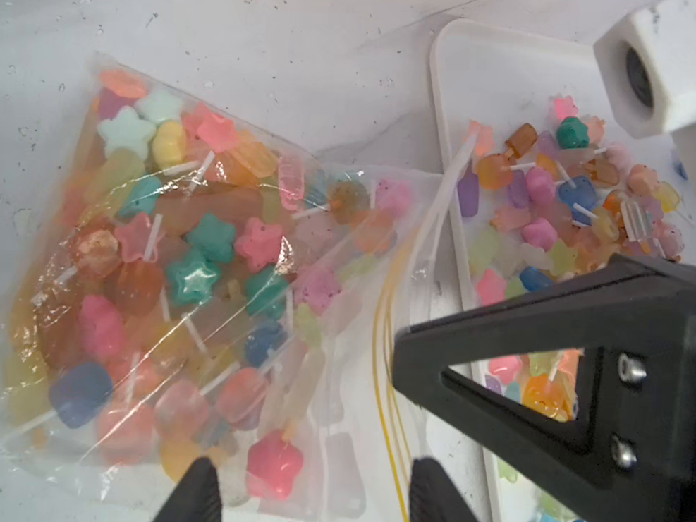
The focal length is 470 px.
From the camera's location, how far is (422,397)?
0.154 m

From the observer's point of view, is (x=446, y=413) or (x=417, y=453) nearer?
(x=446, y=413)

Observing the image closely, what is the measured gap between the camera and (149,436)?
0.198 metres

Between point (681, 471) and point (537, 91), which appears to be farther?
point (537, 91)

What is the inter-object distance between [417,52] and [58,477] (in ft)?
0.934

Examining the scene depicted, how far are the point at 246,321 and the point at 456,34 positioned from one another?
22.9cm

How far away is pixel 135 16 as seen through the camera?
0.743ft

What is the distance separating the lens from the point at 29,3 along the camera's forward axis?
20.6 centimetres

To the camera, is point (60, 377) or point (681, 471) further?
point (60, 377)

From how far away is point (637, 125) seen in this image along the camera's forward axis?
0.137 meters

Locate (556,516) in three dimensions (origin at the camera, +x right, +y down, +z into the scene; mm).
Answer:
(113, 129, 280)

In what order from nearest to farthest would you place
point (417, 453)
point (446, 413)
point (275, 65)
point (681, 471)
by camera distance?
point (681, 471) → point (446, 413) → point (417, 453) → point (275, 65)

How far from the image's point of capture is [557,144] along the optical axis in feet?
1.107

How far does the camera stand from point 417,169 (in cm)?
28.8

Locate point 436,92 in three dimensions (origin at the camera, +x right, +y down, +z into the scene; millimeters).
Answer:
(55, -100, 292)

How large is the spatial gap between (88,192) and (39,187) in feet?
0.080

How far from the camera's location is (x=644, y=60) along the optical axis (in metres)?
0.121

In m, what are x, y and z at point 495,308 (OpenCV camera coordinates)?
(0.046, 0.013, 0.154)

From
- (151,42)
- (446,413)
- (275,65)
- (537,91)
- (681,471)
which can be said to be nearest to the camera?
(681,471)

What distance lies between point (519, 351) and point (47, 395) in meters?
0.174

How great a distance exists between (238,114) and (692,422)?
0.215 metres

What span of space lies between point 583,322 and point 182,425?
0.510 ft

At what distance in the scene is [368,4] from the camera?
0.291m
